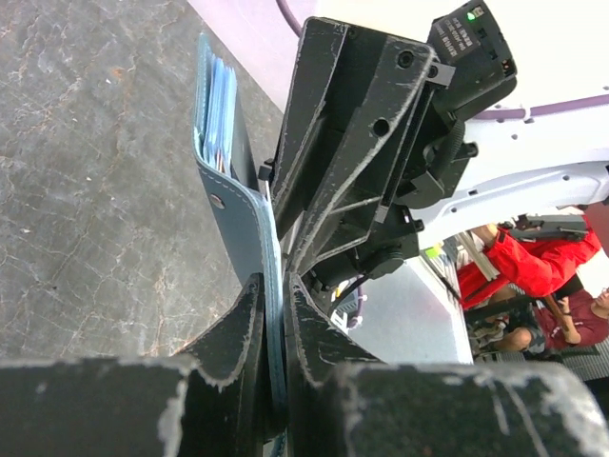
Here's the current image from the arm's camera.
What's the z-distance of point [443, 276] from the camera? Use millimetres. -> 1023
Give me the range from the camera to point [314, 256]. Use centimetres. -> 19
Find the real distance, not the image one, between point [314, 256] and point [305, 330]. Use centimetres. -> 10
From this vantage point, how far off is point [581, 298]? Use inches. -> 135
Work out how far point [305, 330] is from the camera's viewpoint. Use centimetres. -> 9
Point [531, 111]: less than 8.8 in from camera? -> nope
